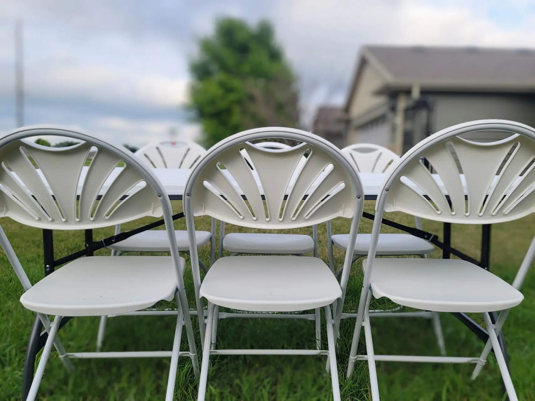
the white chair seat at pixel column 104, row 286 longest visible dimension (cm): 42.1
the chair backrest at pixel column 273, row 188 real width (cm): 45.7
